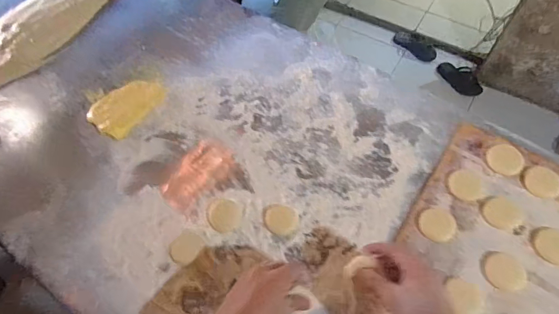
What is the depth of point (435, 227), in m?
0.567
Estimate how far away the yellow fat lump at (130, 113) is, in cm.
69.6
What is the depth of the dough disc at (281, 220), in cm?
59.2
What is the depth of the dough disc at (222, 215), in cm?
58.9
